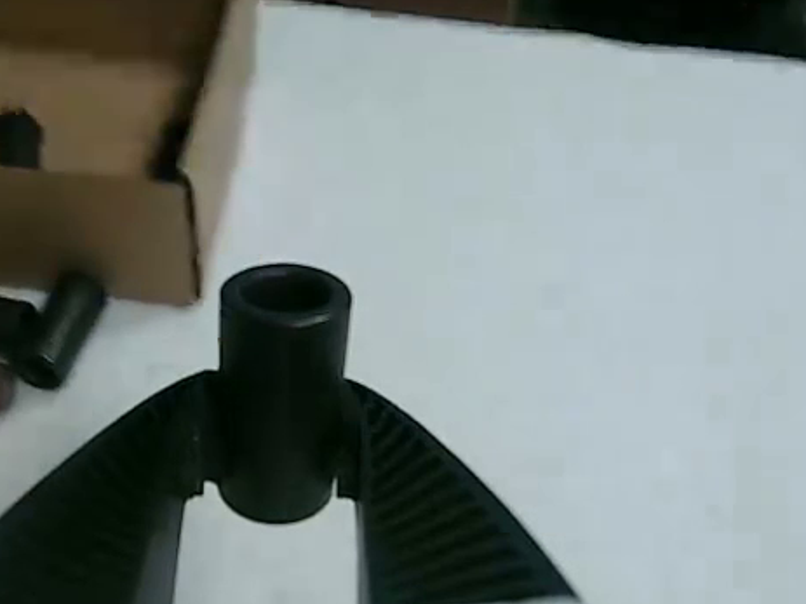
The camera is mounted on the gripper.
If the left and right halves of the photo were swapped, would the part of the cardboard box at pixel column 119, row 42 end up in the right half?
yes

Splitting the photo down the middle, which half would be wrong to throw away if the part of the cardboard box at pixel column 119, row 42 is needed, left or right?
left

